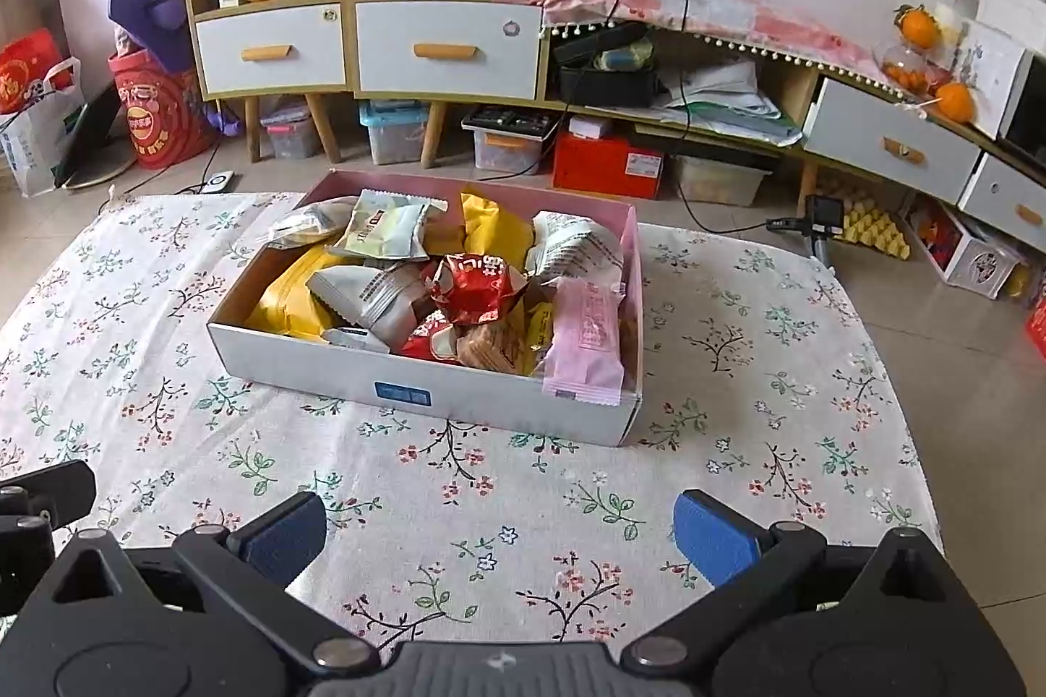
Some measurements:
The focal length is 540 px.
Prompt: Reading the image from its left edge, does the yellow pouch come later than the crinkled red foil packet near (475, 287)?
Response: no

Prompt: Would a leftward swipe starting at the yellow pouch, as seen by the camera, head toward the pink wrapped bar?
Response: no

